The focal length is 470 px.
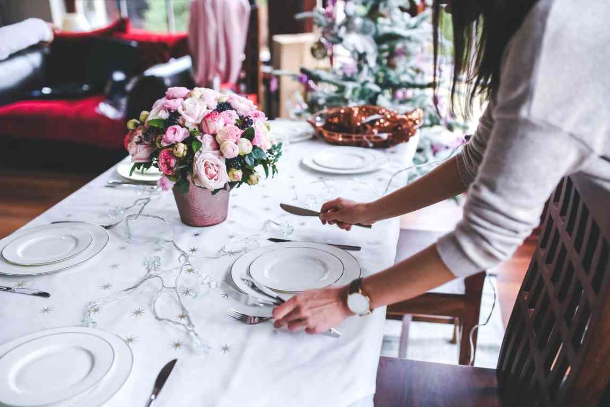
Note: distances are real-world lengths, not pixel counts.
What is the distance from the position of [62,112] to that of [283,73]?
1716 mm

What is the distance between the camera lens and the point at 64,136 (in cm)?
343

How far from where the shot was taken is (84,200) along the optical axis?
3.90 feet

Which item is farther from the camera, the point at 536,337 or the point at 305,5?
the point at 305,5

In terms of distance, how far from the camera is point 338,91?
265 centimetres

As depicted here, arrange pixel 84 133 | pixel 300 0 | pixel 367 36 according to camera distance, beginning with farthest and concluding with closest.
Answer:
pixel 300 0 → pixel 84 133 → pixel 367 36

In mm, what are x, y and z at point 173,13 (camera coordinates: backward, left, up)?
(-4855, 1349, 1949)

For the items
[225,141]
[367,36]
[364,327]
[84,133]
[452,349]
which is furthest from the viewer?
[84,133]

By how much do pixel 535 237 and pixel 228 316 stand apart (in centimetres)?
249

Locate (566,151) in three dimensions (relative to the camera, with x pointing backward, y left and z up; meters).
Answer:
(-0.53, -0.29, 0.06)

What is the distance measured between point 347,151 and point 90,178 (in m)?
2.71

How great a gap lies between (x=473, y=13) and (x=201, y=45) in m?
3.07

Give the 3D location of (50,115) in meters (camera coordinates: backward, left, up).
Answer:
(-3.40, 1.83, 0.63)

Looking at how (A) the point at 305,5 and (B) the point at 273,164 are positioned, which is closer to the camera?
(B) the point at 273,164

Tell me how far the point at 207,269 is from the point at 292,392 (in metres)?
0.34

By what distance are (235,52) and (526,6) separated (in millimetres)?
3131

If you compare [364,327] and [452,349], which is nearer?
[364,327]

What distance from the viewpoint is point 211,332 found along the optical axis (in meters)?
0.72

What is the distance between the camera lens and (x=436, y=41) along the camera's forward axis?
0.88 m

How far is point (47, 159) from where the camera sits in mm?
3602

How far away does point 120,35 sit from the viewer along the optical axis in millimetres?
4002

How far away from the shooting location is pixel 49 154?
3565 millimetres

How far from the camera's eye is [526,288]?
99 centimetres
